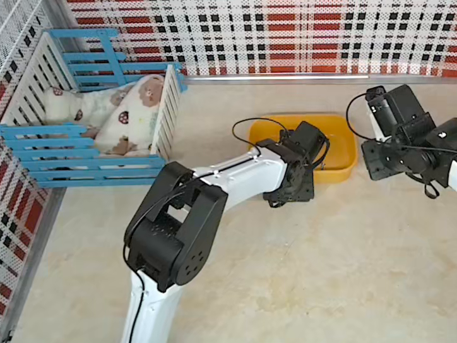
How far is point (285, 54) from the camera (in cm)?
125.4
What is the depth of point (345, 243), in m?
0.954
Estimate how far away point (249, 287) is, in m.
0.884
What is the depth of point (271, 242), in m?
0.940
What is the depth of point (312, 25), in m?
1.176
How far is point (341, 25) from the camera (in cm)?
117.6
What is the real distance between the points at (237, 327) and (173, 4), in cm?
73.7
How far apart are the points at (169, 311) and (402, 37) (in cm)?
88.7
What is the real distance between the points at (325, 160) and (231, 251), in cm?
26.9
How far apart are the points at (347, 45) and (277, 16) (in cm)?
20.8
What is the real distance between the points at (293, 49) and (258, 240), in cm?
53.7
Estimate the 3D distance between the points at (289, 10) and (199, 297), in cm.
68.2
